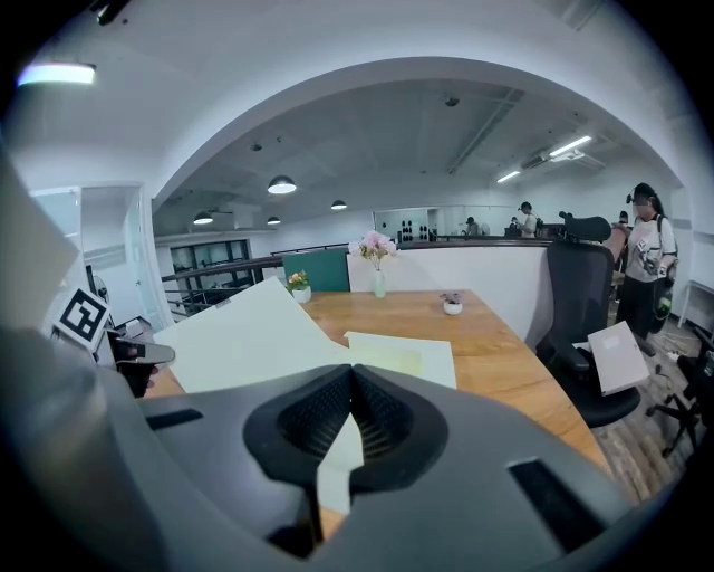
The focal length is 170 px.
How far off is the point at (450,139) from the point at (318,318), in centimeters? Approximately 501.3cm.
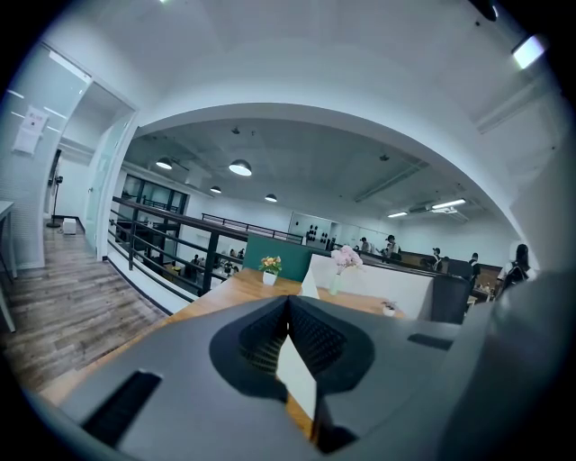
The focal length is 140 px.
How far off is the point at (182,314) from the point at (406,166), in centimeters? Approximately 456.9cm.
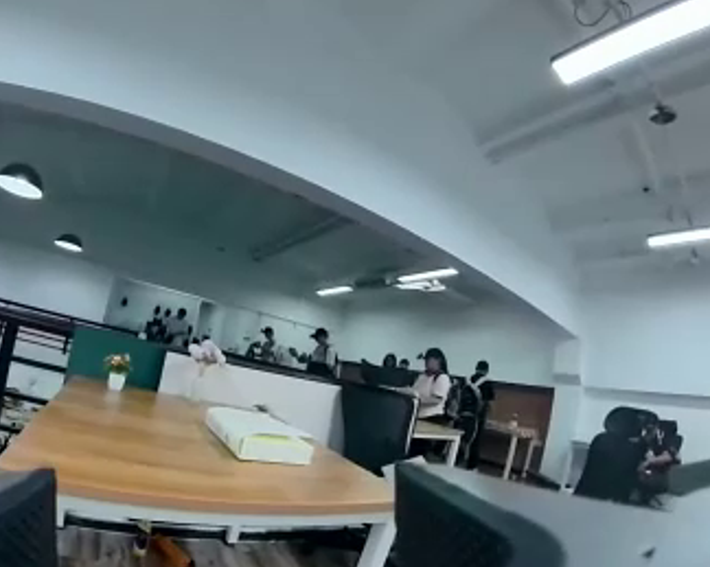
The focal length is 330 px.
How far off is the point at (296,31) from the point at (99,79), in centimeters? Approximately 146.4cm.
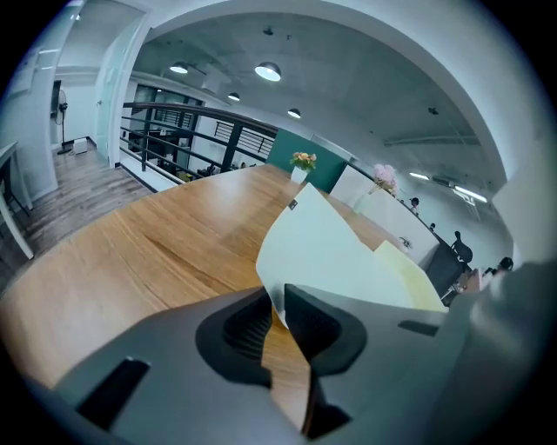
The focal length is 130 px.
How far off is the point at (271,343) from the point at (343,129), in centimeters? Approximately 624.8cm.
